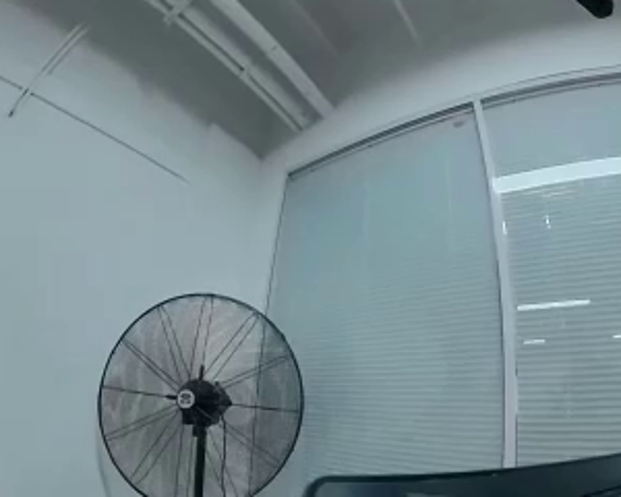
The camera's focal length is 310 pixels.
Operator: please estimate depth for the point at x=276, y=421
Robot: 99.2 cm.
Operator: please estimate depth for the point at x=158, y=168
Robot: 142.6 cm.
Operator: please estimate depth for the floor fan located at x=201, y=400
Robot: 93.8 cm.
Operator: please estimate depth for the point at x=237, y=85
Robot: 186.4 cm.
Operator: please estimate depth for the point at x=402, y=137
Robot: 140.3 cm.
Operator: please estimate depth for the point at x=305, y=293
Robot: 134.8 cm.
